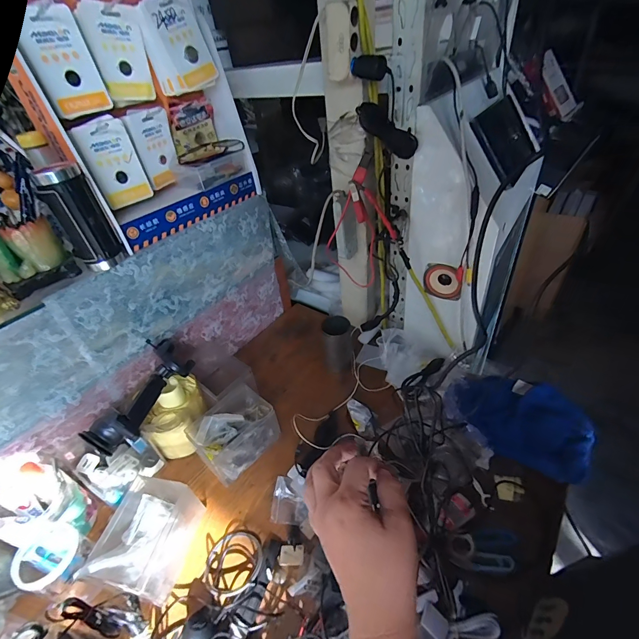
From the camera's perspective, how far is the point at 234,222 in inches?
28.67

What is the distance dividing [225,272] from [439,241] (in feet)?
1.456

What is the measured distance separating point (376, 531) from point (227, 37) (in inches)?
46.08

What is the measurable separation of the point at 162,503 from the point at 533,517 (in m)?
0.570

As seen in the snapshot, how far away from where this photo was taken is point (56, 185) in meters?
0.481

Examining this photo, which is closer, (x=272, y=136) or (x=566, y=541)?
(x=566, y=541)

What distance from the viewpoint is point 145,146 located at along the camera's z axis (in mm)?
620

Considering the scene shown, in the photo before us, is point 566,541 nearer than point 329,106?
No

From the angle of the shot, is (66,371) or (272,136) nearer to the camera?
(66,371)

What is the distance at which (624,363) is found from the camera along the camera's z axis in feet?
5.304

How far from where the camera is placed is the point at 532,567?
0.469m

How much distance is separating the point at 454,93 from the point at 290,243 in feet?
2.617

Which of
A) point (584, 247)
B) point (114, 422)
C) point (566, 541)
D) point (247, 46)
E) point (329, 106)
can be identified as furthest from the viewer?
point (584, 247)

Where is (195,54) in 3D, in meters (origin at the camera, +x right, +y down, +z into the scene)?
(-0.215, -0.459, 0.596)

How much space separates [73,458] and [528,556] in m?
0.737

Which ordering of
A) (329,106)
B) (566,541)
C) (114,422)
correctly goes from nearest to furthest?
(114,422) → (329,106) → (566,541)

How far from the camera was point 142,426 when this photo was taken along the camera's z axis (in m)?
0.585

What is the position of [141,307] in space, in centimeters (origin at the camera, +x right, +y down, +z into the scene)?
(-32.4, -2.2, 62.4)

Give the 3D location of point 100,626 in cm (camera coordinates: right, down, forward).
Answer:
(-26.0, 36.3, 40.7)

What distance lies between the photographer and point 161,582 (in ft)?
1.640

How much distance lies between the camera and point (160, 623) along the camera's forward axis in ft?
1.543

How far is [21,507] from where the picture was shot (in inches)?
20.46

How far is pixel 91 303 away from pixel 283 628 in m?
0.552
